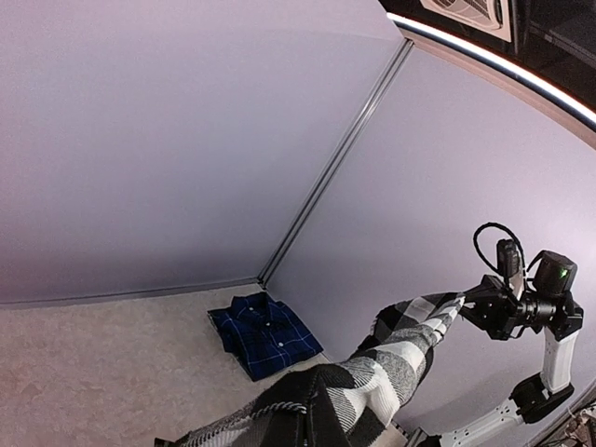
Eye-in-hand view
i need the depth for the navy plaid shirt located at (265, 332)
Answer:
About 33.7 inches
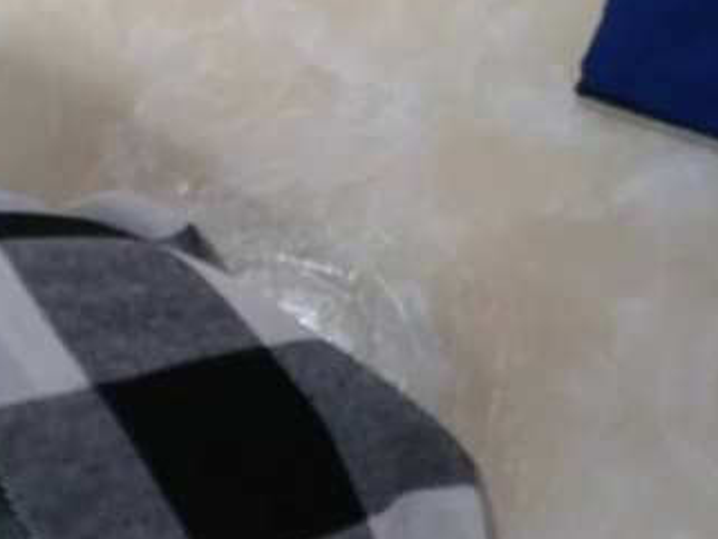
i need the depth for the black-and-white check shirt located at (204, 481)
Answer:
About 6.9 inches
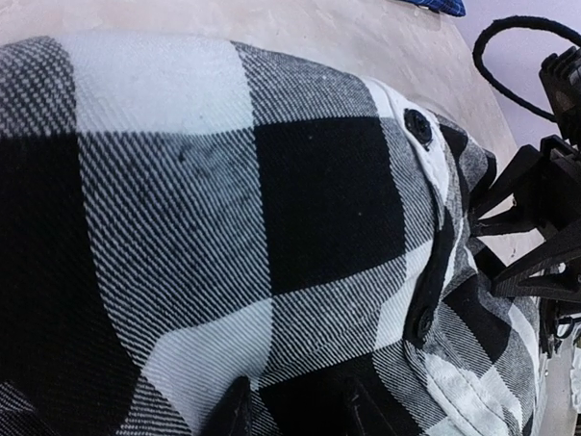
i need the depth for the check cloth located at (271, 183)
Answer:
About 2.8 inches
